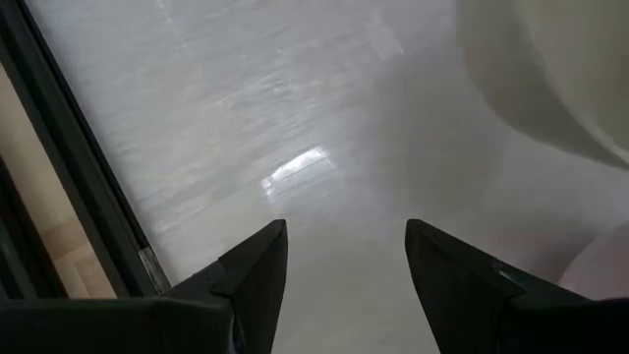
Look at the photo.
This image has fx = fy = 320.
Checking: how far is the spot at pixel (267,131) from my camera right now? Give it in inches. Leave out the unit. 8.3
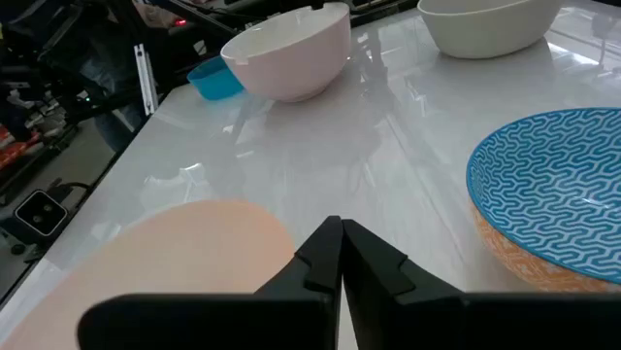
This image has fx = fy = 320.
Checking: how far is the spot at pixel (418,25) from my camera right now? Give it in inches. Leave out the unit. 22.2
